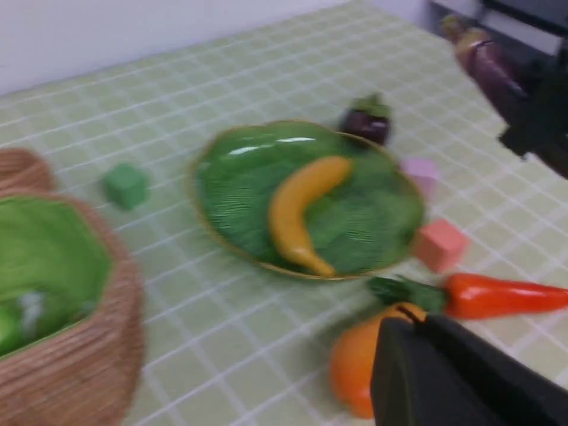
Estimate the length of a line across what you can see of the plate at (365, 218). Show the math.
True size ≈ 24.8 cm
Edges: (192, 164), (414, 235)
Apparent size = √((414 − 192)² + (235 − 164)²) = 233 px
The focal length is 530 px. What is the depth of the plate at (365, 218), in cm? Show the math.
Distance = focal length × true size ÷ apparent size = 530 × 24.8 ÷ 233 = 56.4 cm
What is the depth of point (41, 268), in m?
0.471
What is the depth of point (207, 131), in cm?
73.7
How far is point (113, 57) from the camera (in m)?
0.823
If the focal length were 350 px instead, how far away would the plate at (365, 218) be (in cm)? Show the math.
Distance = focal length × true size ÷ apparent size = 350 × 24.8 ÷ 233 = 37.3 cm
